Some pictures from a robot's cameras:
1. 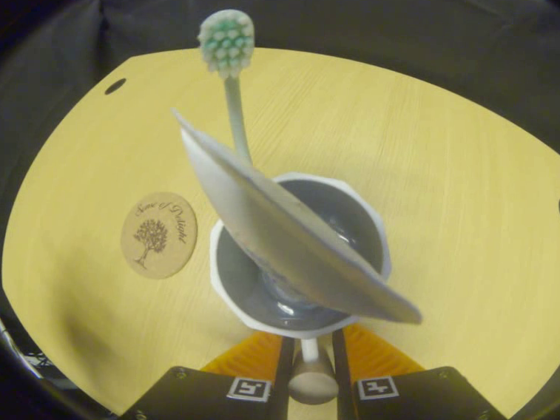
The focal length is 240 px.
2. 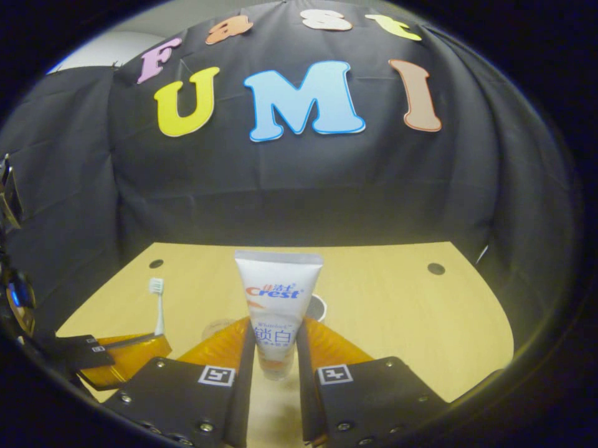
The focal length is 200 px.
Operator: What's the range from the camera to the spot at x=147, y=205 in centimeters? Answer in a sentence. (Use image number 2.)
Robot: The distance between the lens and the spot at x=147, y=205 is 71.1 cm.
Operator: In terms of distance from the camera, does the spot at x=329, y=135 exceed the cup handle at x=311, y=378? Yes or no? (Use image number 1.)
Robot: Yes
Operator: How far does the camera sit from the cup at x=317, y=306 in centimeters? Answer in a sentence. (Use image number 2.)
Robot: The distance from the camera to the cup at x=317, y=306 comes out to 28.1 cm.
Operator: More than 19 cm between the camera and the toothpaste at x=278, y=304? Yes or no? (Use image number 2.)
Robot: No
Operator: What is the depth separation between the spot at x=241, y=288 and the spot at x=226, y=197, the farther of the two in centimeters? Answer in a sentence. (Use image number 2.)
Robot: With the spot at x=241, y=288 set to zero depth, the spot at x=226, y=197 sits at 22.6 cm.
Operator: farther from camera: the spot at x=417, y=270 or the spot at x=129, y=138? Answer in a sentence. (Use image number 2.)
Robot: Seen from the camera, of the spot at x=417, y=270 and the spot at x=129, y=138 the further one is the spot at x=129, y=138.
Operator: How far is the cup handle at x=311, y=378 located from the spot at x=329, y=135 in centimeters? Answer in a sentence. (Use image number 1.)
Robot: The actual distance between the cup handle at x=311, y=378 and the spot at x=329, y=135 is close to 22.8 cm.
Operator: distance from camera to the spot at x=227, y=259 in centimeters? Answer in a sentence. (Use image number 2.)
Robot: In camera coordinates, the spot at x=227, y=259 has a depth of 54.8 cm.
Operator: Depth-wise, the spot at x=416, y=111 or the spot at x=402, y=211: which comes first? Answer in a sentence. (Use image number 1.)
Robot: Out of the spot at x=416, y=111 and the spot at x=402, y=211, closest to the camera is the spot at x=402, y=211.
